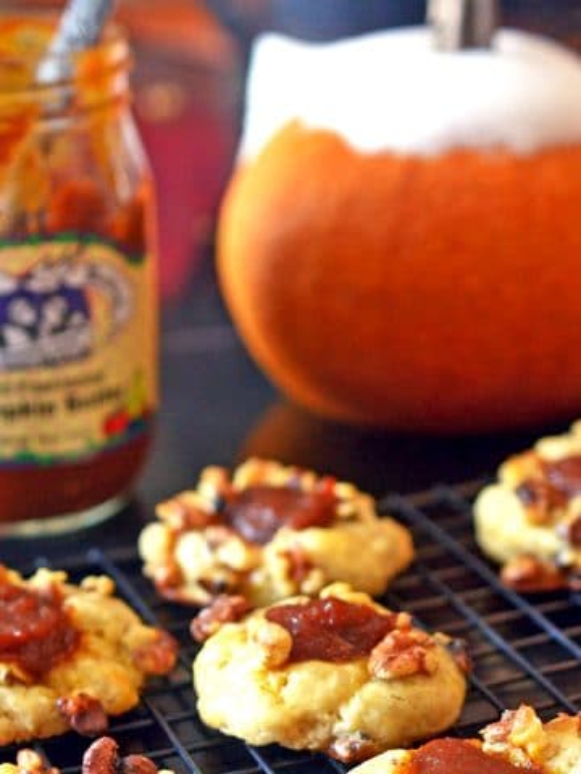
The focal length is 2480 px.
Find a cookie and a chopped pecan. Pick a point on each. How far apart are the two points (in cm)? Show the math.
Cookie: at (325, 674), depth ≈ 48.6 cm
Chopped pecan: at (402, 655), depth ≈ 48.8 cm
Gap in the image plane ≈ 1.6 cm
Depth gap = 48.8 - 48.6 = 0.2 cm
Distance = √(gap in the image plane² + depth gap²) = √(1.6² + 0.2²) = 1.6 cm
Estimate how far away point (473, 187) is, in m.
0.594
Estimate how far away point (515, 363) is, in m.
0.611
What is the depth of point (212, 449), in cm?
63.8
